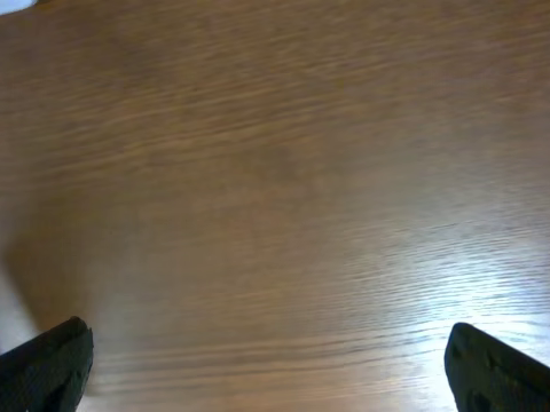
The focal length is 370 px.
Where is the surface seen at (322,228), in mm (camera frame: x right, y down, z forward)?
(31, 15, 246)

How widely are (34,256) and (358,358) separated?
244 millimetres

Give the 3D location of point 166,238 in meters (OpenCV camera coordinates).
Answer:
(-0.074, 0.022, 0.253)

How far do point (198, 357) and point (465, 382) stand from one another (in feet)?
0.747

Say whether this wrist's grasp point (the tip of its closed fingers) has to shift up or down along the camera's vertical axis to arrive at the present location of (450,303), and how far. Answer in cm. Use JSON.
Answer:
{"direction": "down", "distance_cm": 3.3}

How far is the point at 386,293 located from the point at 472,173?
0.314ft

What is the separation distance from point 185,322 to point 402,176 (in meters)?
0.182

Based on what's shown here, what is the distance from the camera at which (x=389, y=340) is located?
0.266 meters

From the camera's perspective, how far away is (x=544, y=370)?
0.069 metres

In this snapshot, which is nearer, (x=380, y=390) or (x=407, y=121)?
(x=407, y=121)

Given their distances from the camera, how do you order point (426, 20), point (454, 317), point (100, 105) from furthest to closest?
point (454, 317)
point (100, 105)
point (426, 20)

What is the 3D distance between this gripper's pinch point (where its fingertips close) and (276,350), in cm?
19.2

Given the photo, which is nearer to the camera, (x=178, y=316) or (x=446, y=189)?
(x=446, y=189)

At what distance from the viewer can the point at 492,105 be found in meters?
0.221

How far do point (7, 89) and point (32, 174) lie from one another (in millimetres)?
55

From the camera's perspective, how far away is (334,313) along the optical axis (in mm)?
262

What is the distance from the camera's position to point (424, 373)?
0.893ft

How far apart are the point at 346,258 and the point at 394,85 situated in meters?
0.113

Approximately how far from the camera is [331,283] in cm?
25.6

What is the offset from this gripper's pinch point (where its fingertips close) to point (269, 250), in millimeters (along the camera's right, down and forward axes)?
(-1, -5, 157)

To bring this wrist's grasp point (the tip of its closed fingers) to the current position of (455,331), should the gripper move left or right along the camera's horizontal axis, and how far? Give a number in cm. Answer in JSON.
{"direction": "right", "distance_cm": 4.7}

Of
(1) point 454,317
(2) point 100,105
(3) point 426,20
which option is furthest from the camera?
(1) point 454,317

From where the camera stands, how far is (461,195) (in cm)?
23.6

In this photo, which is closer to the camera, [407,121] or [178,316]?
[407,121]

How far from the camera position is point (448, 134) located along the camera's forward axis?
0.743 feet

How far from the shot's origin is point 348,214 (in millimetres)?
243

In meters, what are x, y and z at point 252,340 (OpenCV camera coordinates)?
(-0.016, 0.098, 0.271)
